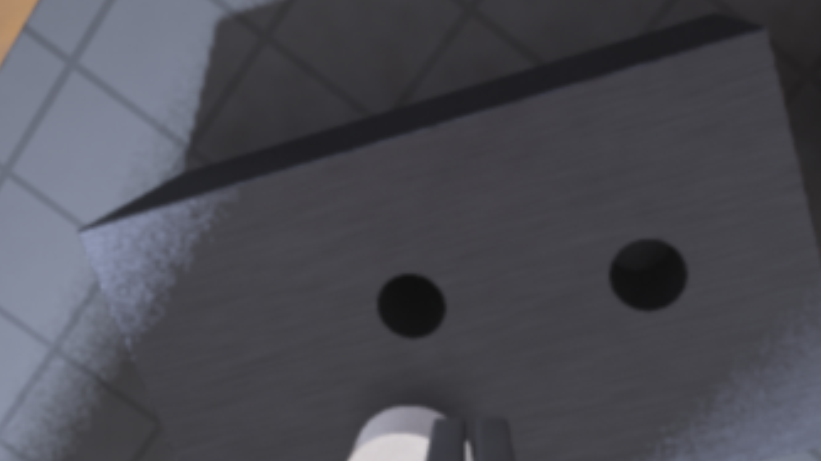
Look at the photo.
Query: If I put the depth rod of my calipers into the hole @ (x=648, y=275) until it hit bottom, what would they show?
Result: approx. 2.6 centimeters
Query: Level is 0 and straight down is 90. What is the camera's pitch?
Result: approx. 69°
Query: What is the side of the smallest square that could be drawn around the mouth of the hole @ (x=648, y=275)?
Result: approx. 1.8 centimeters
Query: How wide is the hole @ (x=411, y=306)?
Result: approx. 1.7 centimeters
